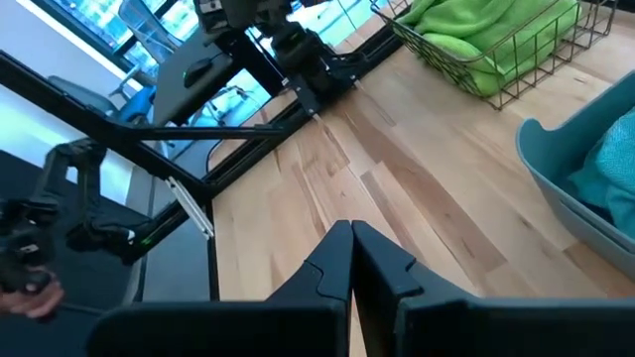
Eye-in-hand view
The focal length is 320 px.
[request] Please give distance of the surface at <228, 117> from the surface at <298, 121>.
[reply] 2.49 m
[request] Please give distance of the surface at <63, 325> from the surface at <103, 72>.
[reply] 2.35 m
[request] Please give distance of the surface at <177, 209> from the surface at <137, 283>.
[reply] 1.95 m
